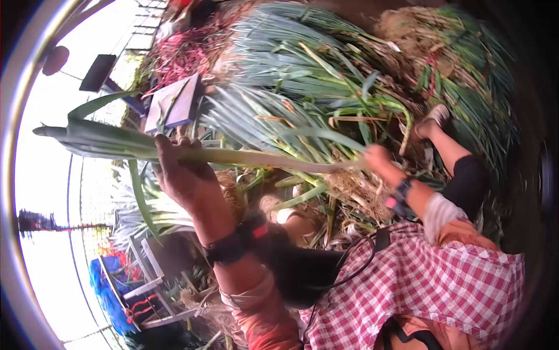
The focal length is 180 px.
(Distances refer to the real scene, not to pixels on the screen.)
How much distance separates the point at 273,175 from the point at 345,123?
0.339 m

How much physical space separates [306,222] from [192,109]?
0.767 metres

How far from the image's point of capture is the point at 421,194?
28.4cm

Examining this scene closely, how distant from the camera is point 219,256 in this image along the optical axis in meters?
0.204

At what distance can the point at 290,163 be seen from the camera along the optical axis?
12.01 inches

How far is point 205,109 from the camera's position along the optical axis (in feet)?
3.007

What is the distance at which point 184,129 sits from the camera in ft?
2.688

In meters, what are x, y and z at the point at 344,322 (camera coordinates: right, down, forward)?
(0.088, 0.189, 0.176)

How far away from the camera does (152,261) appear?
0.509 metres

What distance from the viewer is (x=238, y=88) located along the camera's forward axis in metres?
0.712

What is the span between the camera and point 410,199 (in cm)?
31.8

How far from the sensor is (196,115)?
0.791m

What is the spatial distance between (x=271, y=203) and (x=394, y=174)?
0.441m

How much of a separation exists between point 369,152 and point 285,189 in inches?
14.42

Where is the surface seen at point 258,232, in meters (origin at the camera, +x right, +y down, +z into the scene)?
(-0.027, 0.065, 0.226)

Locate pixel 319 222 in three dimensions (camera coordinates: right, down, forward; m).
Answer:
(0.156, 0.156, 0.678)

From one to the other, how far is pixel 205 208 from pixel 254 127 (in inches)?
21.34
